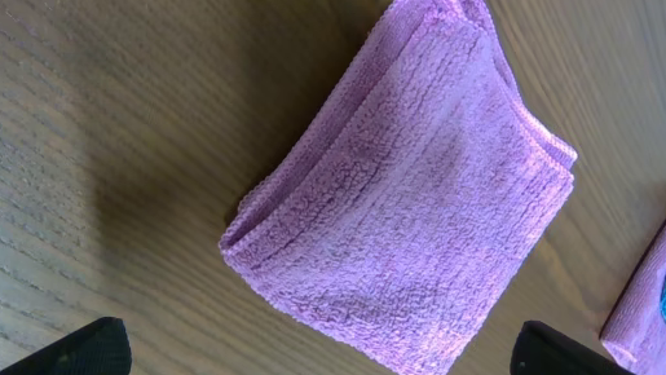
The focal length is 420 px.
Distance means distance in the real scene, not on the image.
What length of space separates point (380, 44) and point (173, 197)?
99mm

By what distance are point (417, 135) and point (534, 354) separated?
10.9 centimetres

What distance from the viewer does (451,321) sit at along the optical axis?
0.216 m

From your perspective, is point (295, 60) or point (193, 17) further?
point (295, 60)

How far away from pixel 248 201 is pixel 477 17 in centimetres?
12.8

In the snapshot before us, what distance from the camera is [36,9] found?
0.396ft

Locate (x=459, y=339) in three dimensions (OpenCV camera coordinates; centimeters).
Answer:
(6.6, 8.0, 22.2)

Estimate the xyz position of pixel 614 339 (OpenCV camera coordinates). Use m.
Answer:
(0.239, 0.129, 0.361)

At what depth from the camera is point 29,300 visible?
0.131 metres

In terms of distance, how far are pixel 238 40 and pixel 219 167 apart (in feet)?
0.157

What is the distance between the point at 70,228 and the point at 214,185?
5.0cm

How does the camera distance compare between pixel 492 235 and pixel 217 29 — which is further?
pixel 492 235

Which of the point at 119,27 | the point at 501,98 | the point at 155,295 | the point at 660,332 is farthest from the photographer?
the point at 660,332

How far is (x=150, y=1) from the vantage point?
137 mm

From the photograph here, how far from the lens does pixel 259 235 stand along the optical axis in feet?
0.492

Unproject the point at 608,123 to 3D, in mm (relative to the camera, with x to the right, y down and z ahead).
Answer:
(203, -47, 316)

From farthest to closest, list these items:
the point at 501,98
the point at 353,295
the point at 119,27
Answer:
the point at 501,98 → the point at 353,295 → the point at 119,27

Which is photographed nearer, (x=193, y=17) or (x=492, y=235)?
(x=193, y=17)

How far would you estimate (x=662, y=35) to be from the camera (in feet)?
1.116

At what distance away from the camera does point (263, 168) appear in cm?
16.9

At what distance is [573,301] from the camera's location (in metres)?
0.337

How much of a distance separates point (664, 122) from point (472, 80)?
0.282 m

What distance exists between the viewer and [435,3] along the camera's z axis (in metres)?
0.171
